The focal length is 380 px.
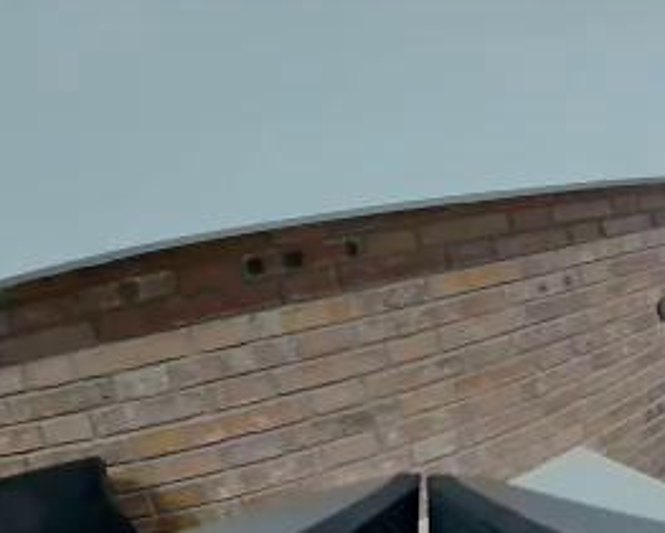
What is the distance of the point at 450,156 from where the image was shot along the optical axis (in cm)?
68.2

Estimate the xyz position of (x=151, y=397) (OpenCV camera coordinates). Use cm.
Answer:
(-35.9, 24.7, 71.1)

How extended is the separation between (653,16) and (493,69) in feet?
2.526

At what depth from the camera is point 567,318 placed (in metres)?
0.856

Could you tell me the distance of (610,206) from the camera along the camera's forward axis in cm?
90.8

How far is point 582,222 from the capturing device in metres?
0.887

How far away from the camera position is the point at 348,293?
2.566 ft

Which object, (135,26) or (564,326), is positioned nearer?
(135,26)

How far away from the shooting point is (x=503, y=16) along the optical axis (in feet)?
2.394

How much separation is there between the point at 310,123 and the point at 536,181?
0.463 meters

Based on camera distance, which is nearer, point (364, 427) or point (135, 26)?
point (135, 26)

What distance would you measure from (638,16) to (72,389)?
1.732 metres

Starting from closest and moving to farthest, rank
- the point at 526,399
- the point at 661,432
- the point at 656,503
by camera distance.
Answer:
the point at 656,503 → the point at 526,399 → the point at 661,432

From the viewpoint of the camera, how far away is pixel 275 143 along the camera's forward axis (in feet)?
2.084

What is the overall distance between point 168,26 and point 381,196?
489mm

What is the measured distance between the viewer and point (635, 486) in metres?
0.603

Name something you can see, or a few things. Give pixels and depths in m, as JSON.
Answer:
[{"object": "table", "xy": [607, 486], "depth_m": 0.643}]

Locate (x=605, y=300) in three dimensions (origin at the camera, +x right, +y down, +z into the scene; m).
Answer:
(0.741, 0.087, 0.880)
